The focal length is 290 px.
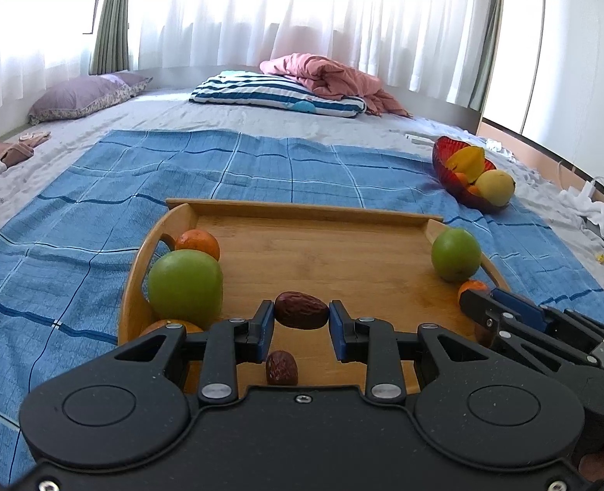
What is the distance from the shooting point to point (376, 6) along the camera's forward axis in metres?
1.19

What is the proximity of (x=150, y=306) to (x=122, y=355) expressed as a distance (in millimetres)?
141

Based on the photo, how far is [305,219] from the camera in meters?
0.36

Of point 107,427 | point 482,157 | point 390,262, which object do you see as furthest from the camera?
point 482,157

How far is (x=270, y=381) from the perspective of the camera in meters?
0.17

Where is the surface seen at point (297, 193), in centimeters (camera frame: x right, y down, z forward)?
(-0.7, -7.8, 43.1)

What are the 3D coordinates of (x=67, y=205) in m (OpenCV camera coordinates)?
(-0.343, -0.055, 0.317)

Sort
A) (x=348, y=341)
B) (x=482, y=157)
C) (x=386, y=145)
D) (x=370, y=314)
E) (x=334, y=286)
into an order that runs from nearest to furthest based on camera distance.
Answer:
(x=348, y=341)
(x=370, y=314)
(x=334, y=286)
(x=482, y=157)
(x=386, y=145)

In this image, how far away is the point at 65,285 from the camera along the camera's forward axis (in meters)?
0.21

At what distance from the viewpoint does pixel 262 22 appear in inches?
48.61

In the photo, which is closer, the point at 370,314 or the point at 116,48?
the point at 370,314

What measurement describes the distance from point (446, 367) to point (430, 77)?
1927 mm

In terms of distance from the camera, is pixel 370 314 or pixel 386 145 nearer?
pixel 370 314

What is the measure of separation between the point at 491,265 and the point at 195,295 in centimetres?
30.8

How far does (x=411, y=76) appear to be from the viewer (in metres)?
1.46

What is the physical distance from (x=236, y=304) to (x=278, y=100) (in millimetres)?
982

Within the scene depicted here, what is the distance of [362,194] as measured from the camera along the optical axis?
463mm

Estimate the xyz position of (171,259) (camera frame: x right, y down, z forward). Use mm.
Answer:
(-90, 10, 186)

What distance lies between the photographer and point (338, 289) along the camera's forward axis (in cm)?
27.0

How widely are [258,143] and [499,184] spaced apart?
512mm

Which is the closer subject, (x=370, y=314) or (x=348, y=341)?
(x=348, y=341)

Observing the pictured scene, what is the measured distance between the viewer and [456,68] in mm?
1414

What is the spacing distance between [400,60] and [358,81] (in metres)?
0.56
